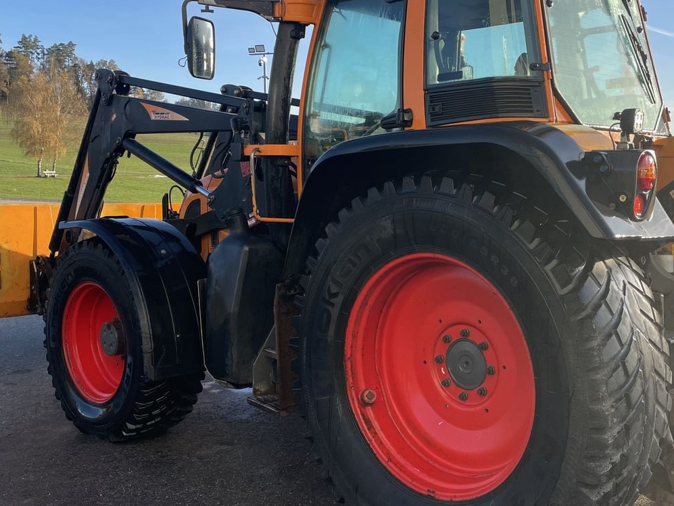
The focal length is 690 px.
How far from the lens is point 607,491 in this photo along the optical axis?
2.20 m

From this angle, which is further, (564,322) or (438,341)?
(438,341)

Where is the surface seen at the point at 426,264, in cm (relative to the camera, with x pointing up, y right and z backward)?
(-5, 36, -278)

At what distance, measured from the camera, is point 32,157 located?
44476mm

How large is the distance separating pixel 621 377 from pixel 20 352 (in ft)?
18.4

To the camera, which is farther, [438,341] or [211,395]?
[211,395]

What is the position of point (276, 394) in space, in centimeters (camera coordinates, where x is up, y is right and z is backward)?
(-70, -30, -350)

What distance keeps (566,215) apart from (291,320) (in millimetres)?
1511

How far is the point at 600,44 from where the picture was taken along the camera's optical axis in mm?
3087

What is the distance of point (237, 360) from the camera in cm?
361

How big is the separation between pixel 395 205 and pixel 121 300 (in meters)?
1.95

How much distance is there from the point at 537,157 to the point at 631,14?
1.58 metres

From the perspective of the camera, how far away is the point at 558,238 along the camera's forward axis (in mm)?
2321

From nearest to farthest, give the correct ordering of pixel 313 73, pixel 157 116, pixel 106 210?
1. pixel 313 73
2. pixel 157 116
3. pixel 106 210

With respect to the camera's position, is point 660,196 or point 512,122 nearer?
point 512,122

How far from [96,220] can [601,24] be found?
10.4 ft

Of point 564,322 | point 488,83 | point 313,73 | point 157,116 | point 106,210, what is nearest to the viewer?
point 564,322

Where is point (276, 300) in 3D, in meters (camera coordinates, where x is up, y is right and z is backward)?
(-0.22, -0.29, -3.35)

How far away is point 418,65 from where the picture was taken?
2.96m

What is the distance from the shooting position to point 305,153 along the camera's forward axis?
356 cm

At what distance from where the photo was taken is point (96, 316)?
461 centimetres

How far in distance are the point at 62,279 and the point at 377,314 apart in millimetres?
2416

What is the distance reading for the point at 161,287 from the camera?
391 cm
